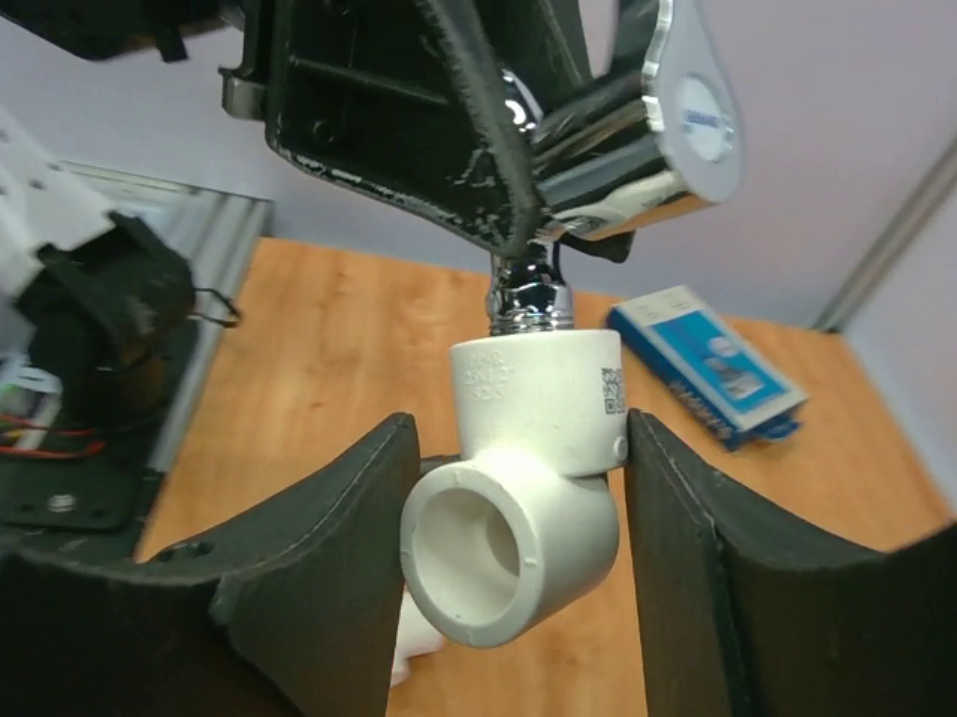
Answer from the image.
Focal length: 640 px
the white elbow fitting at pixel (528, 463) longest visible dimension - 2.3 inches
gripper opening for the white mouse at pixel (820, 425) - can't see any white mouse
